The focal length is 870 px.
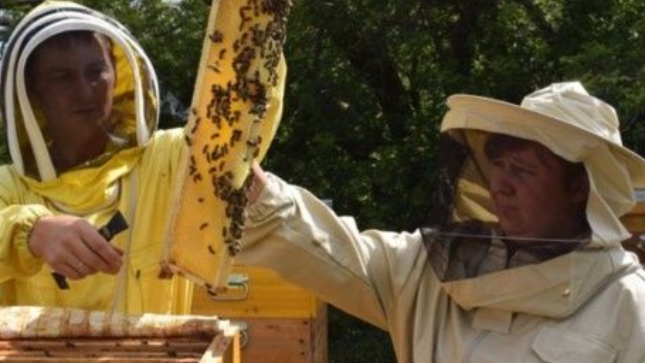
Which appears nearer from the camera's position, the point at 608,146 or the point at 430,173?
the point at 608,146

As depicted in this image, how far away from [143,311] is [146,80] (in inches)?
22.2

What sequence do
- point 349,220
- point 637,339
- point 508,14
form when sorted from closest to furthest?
point 637,339 → point 349,220 → point 508,14

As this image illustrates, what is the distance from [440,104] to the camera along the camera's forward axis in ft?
19.0

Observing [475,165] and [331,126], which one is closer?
[475,165]

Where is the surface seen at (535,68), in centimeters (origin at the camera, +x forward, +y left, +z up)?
(559, -136, 72)

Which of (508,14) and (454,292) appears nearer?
(454,292)

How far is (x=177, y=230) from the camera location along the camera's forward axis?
4.89ft

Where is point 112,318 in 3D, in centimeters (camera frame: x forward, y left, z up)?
(158, 38, -25)

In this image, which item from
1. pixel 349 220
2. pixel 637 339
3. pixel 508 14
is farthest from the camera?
pixel 508 14

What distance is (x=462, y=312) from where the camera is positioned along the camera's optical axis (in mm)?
1725

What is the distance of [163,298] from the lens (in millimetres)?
1842

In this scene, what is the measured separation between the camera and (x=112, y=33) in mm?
1910

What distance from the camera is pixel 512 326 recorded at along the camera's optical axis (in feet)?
5.37

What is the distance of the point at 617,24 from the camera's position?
17.5 ft

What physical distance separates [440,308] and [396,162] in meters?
3.92

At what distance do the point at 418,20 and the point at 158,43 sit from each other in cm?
171

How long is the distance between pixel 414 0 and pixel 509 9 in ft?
1.94

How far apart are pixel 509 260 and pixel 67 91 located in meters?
1.01

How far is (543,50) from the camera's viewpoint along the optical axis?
5.54 meters

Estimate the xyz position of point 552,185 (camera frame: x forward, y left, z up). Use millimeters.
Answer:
(1616, -425, -7)

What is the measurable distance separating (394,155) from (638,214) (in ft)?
6.46

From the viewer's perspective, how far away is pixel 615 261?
1.60 meters
